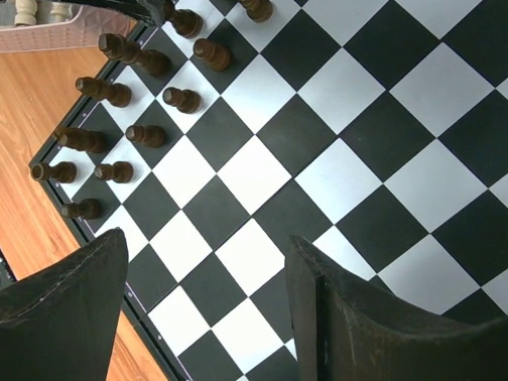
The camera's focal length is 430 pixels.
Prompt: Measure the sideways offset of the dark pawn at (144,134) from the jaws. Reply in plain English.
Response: The off-center distance of the dark pawn at (144,134) from the gripper centerline is 4.5 centimetres left.

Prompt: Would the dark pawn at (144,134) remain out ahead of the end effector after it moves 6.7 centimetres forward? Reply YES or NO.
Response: YES

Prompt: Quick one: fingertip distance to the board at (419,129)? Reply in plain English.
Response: The gap from the gripper tips to the board is around 14.6 centimetres.

